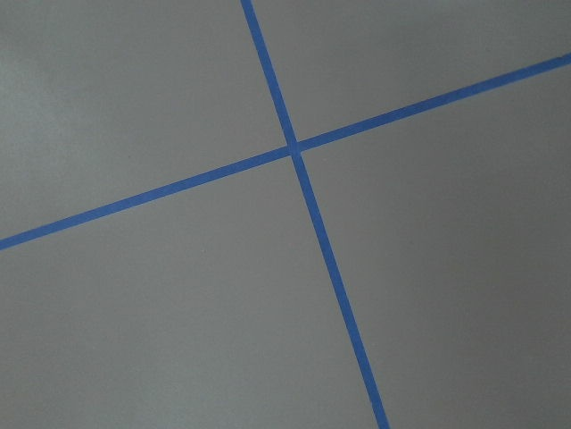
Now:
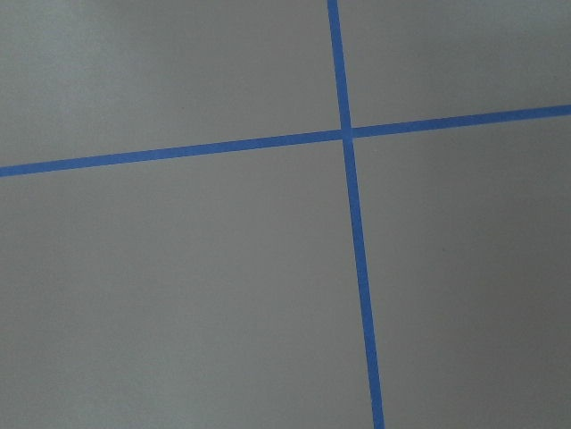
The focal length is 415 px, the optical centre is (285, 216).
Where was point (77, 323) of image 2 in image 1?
[73, 386]
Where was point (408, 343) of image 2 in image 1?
[395, 341]
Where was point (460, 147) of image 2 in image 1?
[407, 138]
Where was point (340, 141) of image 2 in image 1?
[289, 157]
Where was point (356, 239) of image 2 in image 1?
[324, 249]
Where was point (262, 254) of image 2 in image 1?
[236, 283]
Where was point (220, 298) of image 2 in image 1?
[205, 335]
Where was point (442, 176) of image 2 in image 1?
[395, 171]
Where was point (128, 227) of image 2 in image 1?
[101, 284]
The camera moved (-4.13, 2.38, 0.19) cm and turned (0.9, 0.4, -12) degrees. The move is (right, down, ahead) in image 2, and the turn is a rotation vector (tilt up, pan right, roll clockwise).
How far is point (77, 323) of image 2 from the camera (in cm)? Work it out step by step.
In image 1: (73, 386)
Lens distortion: small
Without the rotation = (73, 386) rotated by (-0.9, -0.4, 12) degrees = (36, 346)
Shift in x = 36 - 77 = -41 px
Pixels from centre = 36 - 285 = -249 px
Depth = (focal length * move right - pixels from centre * move ahead) / shift = (415 * (-4.13) - (-249) * 0.19) / (-41) = (-1713.95 - (-47.31)) / (-41) = -1666.64 / (-41) = 40.6 cm
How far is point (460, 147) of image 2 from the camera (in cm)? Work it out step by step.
In image 1: (407, 138)
Lens distortion: small
Without the rotation = (407, 138) rotated by (-0.9, -0.4, 12) degrees = (416, 171)
Shift in x = 416 - 460 = -44 px
Pixels from centre = 416 - 285 = 131 px
Depth = (focal length * move right - pixels from centre * move ahead) / shift = (415 * (-4.13) - 131 * 0.19) / (-44) = (-1713.95 - 24.89) / (-44) = -1738.84 / (-44) = 39.5 cm
